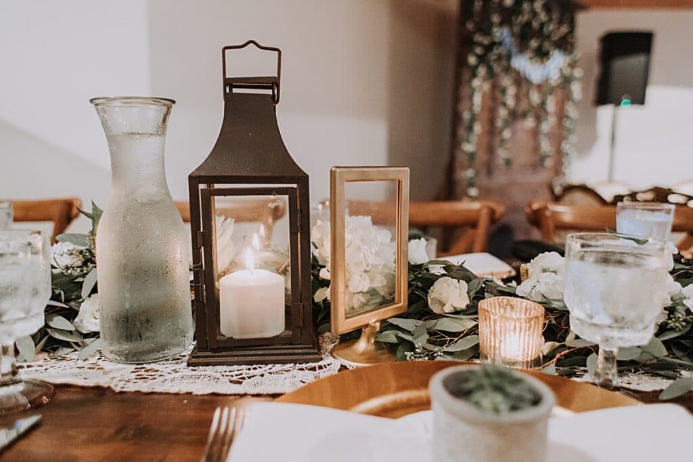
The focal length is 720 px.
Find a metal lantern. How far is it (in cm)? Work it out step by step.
Location: (252, 237)
Endpoints: (246, 42), (254, 362)
Span in pixels = √((254 − 246)² + (362 − 42)²) = 320 px
Real span ≈ 33.3 cm
Depth = focal length × real span / span in pixels = 720 × 33.3 / 320 = 74.9 cm
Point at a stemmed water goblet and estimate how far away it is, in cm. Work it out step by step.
Location: (613, 293)
Endpoints: (610, 386), (616, 235)
Span in pixels = √((616 − 610)² + (386 − 235)²) = 151 px
Real span ≈ 13.6 cm
Depth = focal length × real span / span in pixels = 720 × 13.6 / 151 = 64.8 cm
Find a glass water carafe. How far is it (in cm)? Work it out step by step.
Location: (141, 240)
Endpoints: (132, 97), (147, 361)
Span in pixels = √((147 − 132)² + (361 − 97)²) = 264 px
Real span ≈ 27.2 cm
Depth = focal length × real span / span in pixels = 720 × 27.2 / 264 = 74.2 cm
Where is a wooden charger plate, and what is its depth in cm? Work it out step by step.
Location: (415, 397)
Endpoints: (277, 400), (637, 402)
Span in pixels = √((637 − 277)² + (402 − 400)²) = 360 px
Real span ≈ 32.0 cm
Depth = focal length × real span / span in pixels = 720 × 32.0 / 360 = 64.0 cm
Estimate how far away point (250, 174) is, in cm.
72.8
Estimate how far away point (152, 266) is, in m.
0.743
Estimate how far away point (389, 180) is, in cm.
77.5
